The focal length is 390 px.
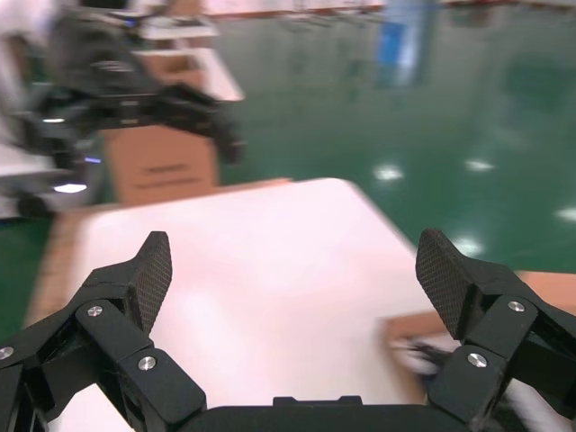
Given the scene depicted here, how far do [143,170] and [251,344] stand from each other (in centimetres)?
111.4

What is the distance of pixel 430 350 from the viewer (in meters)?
0.53

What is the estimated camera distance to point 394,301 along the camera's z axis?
62.8 centimetres

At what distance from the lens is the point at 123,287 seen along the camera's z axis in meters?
0.11

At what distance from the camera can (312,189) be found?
0.90m

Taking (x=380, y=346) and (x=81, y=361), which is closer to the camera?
(x=81, y=361)

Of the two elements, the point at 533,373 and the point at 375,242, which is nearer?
the point at 533,373

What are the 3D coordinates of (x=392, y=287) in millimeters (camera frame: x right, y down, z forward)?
(173, 119, 656)

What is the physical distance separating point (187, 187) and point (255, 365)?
1.17 m

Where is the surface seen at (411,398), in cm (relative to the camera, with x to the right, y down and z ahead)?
(15.4, 22.7, 49.0)

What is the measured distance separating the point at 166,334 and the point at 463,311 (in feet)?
1.62

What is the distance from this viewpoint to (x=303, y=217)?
802mm

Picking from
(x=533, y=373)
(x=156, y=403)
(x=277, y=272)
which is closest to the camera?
(x=156, y=403)

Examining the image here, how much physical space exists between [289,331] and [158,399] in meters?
0.51

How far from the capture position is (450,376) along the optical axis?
77 mm

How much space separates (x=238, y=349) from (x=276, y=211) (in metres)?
0.34

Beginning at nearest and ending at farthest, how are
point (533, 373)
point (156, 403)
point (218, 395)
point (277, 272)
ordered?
point (156, 403) → point (533, 373) → point (218, 395) → point (277, 272)

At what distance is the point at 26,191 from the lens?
2.06 m

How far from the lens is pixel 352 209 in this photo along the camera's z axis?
83.9cm

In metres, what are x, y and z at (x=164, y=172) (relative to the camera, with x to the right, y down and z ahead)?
(-0.480, -0.169, 1.503)

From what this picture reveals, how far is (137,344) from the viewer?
0.08m

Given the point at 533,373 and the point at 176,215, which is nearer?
the point at 533,373

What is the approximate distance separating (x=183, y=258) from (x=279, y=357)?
9.87 inches
